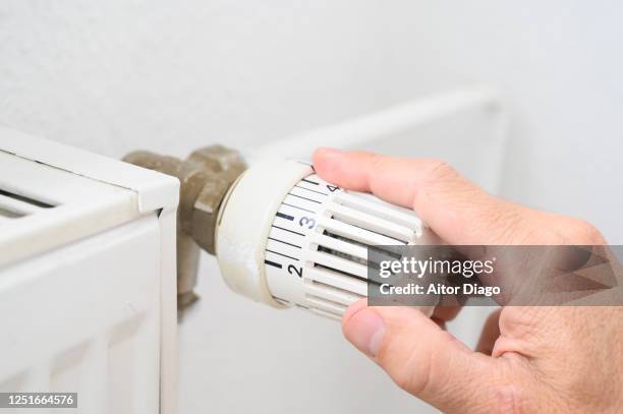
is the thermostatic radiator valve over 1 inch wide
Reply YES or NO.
YES.

